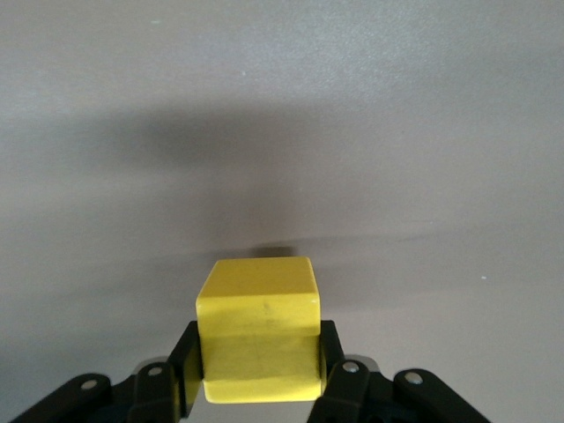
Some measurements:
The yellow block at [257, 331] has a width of 1.9 in.
